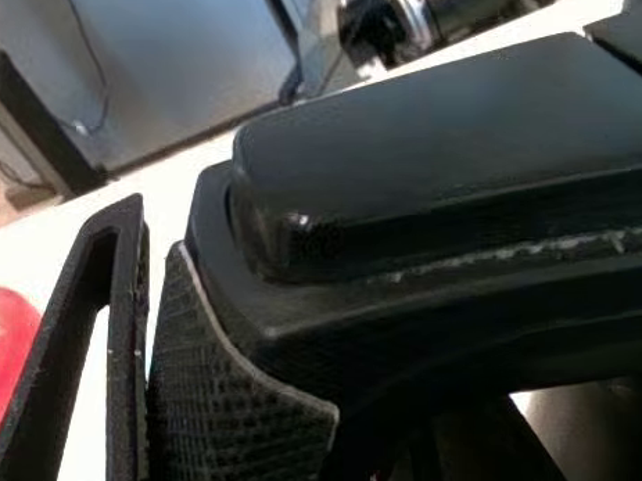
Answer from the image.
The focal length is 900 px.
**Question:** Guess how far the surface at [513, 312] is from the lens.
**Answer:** 7.3 cm

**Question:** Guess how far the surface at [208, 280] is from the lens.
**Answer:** 7.9 cm

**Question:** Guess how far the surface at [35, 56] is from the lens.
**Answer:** 174.1 cm

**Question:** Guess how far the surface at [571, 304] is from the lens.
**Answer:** 7.3 cm

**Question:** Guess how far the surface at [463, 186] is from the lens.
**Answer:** 7.4 cm

